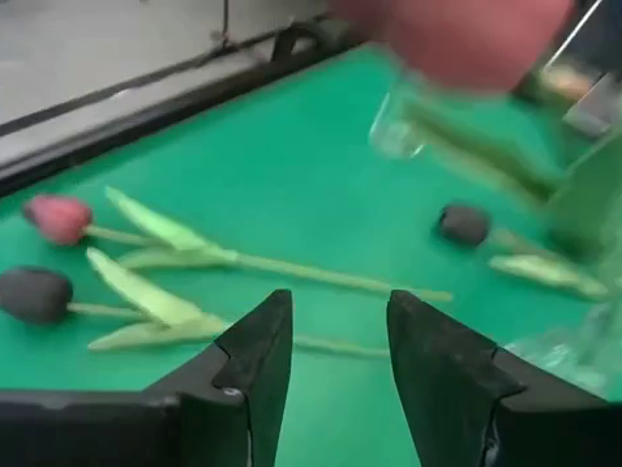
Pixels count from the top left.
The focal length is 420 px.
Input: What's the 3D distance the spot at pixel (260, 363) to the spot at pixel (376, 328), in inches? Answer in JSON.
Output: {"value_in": 10.3}
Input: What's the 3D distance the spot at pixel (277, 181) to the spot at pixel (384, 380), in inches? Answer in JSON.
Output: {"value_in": 8.0}
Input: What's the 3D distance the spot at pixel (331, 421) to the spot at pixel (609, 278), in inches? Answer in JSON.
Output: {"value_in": 12.0}
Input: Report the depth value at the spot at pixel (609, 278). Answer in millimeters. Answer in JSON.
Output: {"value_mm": 401}
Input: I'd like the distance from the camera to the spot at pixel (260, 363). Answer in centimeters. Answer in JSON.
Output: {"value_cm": 6.9}
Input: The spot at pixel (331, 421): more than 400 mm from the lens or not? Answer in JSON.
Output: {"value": false}
